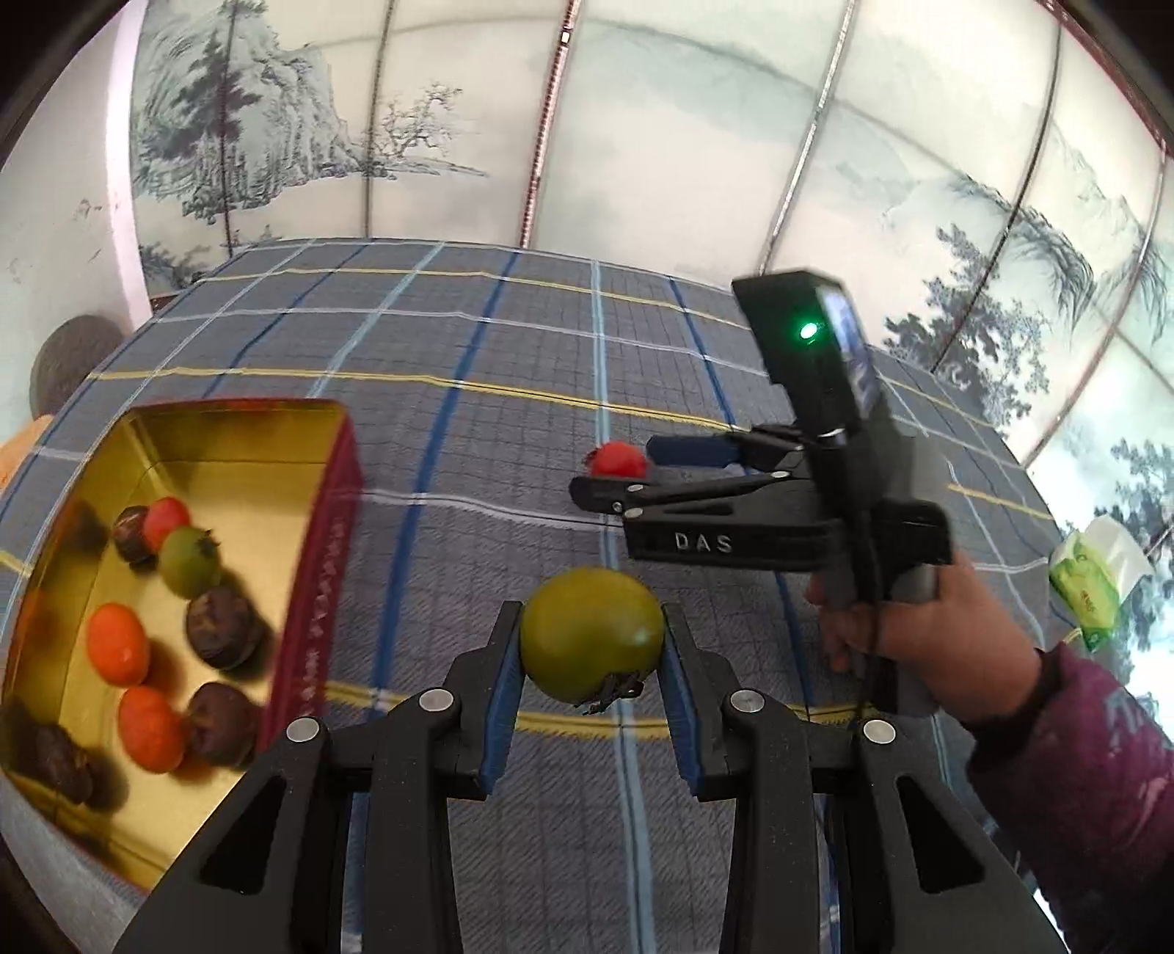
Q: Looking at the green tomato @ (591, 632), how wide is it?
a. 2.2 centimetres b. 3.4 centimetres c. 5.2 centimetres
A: b
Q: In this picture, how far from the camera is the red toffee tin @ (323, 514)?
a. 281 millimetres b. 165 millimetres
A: b
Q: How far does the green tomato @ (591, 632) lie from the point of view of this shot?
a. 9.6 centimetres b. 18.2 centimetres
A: a
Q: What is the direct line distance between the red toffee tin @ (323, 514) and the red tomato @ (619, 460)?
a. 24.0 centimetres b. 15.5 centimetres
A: b
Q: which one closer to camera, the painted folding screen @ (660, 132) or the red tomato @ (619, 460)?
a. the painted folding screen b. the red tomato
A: b
